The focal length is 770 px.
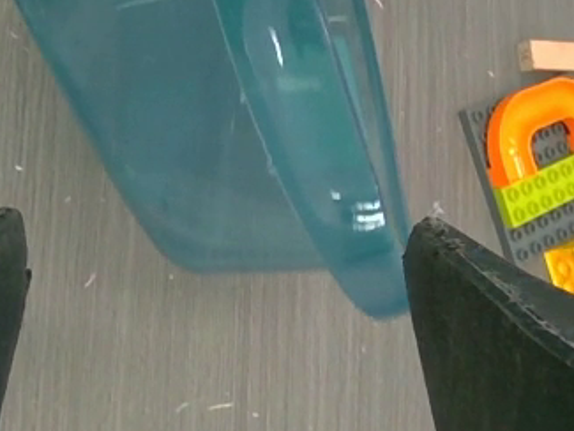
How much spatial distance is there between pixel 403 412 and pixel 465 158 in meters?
0.195

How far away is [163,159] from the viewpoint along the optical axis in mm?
215

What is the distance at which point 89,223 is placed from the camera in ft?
1.457

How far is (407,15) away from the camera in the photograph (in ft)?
1.903

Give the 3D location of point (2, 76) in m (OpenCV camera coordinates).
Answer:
(-0.163, -0.079, 0.423)

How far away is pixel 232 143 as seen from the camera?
0.206m

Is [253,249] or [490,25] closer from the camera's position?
[253,249]

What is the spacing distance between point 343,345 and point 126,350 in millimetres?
153

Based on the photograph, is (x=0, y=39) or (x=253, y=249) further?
(x=0, y=39)

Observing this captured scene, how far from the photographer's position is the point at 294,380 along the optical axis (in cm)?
50.8

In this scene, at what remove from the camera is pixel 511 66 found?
63.2 centimetres

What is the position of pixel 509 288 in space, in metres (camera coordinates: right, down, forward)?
(0.030, 0.010, 0.108)

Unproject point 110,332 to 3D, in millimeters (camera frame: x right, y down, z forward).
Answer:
(-104, 68, 448)

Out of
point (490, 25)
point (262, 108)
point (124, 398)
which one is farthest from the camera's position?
point (490, 25)

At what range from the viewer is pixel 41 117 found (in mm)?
433

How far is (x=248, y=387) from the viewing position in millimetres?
491

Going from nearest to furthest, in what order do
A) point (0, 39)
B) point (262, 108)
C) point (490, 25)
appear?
point (262, 108) → point (0, 39) → point (490, 25)

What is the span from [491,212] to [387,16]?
0.172 meters

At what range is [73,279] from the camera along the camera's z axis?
0.438 metres

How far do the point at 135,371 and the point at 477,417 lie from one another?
365 millimetres

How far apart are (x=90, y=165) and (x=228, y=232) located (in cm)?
24.2

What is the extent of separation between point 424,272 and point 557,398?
0.176 ft
